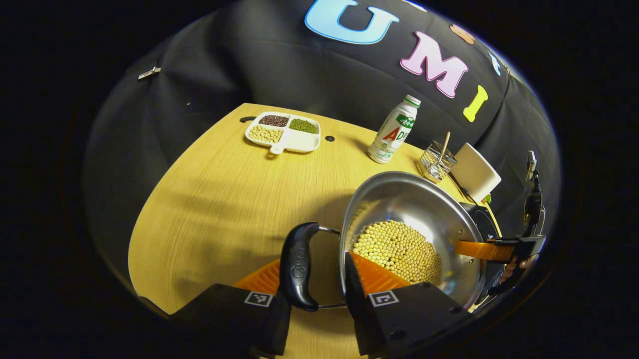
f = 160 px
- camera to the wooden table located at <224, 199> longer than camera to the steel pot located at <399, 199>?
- No.
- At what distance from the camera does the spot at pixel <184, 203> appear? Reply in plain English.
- 15.5cm or so.
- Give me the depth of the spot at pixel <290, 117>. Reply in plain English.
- Somewhere near 36.6cm.
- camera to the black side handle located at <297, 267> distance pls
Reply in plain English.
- Its depth is about 8.3cm.
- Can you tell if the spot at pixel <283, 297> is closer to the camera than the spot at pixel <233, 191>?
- Yes.
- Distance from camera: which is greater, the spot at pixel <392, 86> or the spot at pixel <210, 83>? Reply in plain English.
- It would be the spot at pixel <392, 86>.
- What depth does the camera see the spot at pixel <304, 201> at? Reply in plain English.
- The camera is 22.7cm from the spot at pixel <304, 201>.
